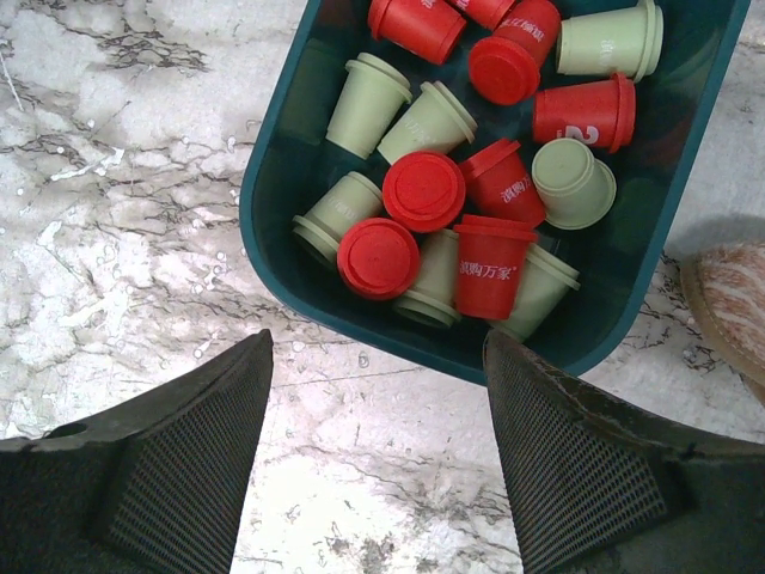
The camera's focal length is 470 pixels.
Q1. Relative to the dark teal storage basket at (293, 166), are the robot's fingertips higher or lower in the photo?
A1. Lower

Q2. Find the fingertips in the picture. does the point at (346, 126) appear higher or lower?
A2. Higher

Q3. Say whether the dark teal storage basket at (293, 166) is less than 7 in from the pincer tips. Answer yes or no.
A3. Yes

